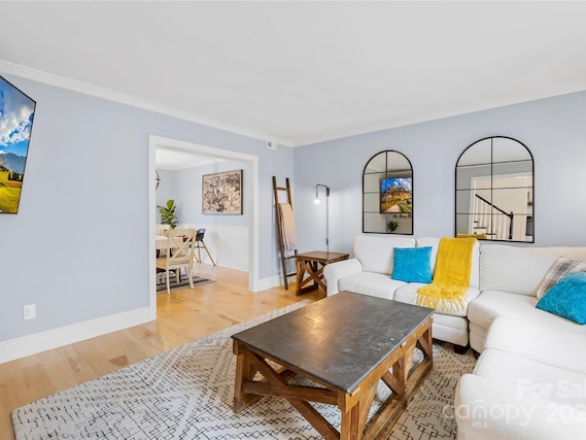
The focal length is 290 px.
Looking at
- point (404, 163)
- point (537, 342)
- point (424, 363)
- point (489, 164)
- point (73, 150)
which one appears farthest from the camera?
point (404, 163)

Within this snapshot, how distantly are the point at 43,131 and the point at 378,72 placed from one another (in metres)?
2.85

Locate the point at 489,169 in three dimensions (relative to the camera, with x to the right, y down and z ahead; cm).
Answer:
(211, -54, 308)

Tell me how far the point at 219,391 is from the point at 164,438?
426mm

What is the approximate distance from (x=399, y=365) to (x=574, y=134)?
2711mm

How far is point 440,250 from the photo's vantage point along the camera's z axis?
3013 millimetres

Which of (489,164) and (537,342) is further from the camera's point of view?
(489,164)

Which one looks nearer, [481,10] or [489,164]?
[481,10]

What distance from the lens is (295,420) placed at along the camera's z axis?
1.63 meters

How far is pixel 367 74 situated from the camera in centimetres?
244

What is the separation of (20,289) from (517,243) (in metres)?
4.59

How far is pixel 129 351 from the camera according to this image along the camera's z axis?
8.04ft

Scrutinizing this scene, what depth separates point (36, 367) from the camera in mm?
2211

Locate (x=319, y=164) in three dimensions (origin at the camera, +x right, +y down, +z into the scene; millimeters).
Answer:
(423, -874, 4529)

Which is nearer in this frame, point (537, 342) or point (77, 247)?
point (537, 342)

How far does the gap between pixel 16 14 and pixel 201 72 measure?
1.11m

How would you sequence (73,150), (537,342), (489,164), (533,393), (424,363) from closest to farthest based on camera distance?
1. (533,393)
2. (537,342)
3. (424,363)
4. (73,150)
5. (489,164)

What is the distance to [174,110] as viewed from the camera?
10.7 ft

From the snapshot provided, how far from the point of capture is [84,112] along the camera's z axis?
2656 mm

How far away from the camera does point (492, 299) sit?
7.71ft

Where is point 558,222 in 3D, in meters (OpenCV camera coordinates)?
(2.53, 0.02, 2.73)

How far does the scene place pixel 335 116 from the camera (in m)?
3.52

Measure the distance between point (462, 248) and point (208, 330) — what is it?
105 inches
